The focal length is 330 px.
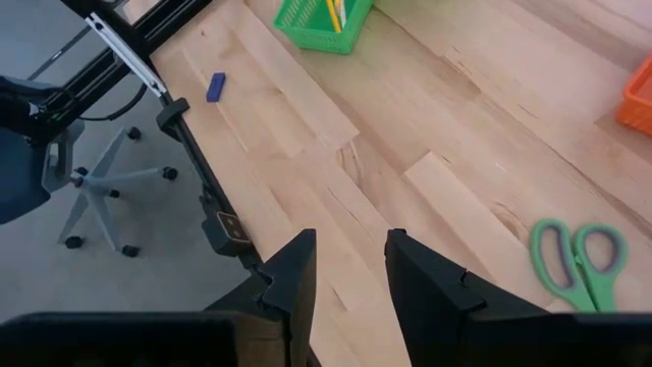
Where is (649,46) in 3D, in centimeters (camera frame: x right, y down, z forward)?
(34.3, -14.7, 34.6)

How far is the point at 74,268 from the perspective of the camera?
1.630 metres

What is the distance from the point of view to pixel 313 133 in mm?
445

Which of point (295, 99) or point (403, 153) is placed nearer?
point (403, 153)

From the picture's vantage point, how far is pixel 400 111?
0.413m

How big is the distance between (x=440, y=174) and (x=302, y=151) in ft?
0.584

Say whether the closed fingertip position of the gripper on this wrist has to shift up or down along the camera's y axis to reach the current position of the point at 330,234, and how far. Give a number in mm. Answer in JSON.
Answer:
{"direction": "down", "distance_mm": 39}

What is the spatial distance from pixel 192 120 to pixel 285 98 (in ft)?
0.538

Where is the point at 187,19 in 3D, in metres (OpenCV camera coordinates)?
(-0.251, -0.308, 0.607)

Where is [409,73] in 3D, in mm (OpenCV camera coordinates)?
(111, -145, 426)

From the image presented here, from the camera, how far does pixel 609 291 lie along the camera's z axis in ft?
0.945

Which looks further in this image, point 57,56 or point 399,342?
point 57,56

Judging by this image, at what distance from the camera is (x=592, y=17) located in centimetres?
37.4

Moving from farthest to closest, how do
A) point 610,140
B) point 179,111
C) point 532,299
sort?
point 179,111 → point 610,140 → point 532,299

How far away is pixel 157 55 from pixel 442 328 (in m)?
0.689

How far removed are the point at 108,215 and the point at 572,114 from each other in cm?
176.8

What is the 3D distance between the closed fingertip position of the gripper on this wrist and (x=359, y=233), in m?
0.277

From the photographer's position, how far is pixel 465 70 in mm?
403

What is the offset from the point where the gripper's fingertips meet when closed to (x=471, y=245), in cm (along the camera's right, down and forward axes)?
(14.2, 4.2, 23.1)

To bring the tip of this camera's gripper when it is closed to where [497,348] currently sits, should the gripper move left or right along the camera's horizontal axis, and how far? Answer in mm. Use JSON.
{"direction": "right", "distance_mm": 17}

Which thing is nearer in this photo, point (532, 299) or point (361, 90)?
point (532, 299)

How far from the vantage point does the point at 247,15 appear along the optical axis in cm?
56.2

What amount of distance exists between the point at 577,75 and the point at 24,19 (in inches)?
148.13

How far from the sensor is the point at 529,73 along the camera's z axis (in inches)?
14.84

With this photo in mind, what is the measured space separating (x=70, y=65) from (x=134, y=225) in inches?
57.74

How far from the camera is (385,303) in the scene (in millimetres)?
350

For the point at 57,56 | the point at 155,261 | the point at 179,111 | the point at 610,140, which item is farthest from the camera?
the point at 57,56
